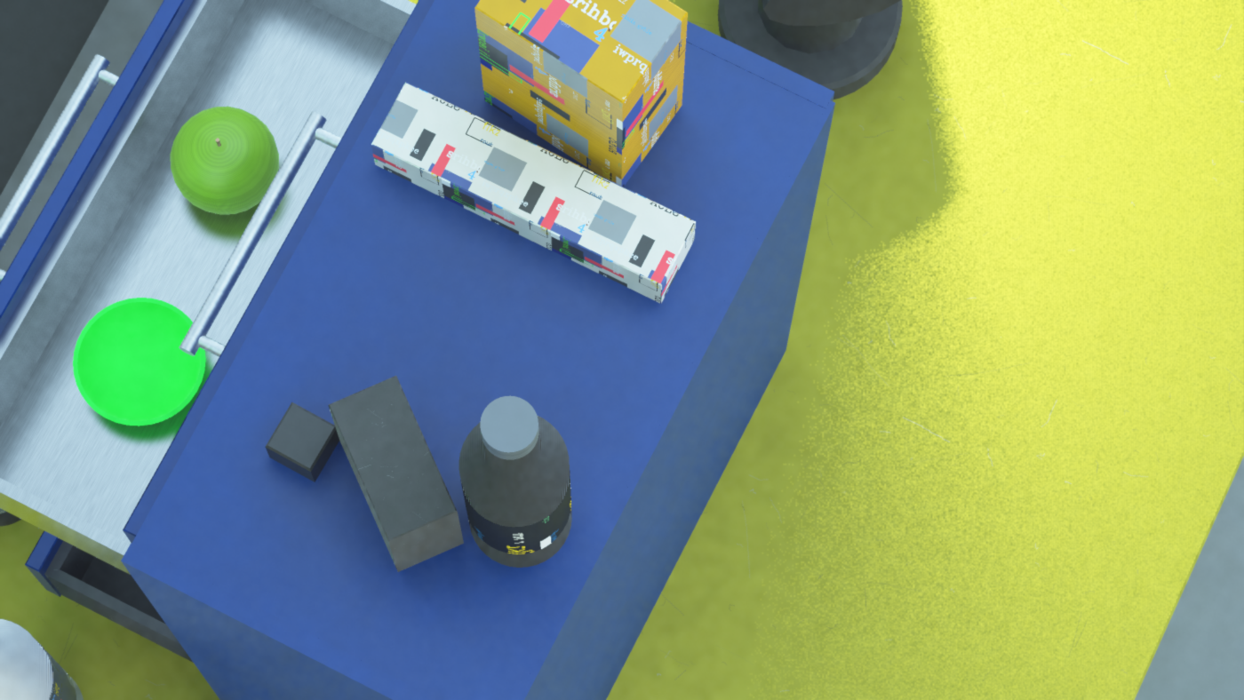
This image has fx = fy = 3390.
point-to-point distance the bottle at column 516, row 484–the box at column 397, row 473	0.1m
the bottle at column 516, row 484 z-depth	1.8m
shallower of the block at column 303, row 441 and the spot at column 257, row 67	The block at column 303, row 441
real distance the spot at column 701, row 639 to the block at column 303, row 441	0.7m
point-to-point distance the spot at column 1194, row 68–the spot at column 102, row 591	0.9m
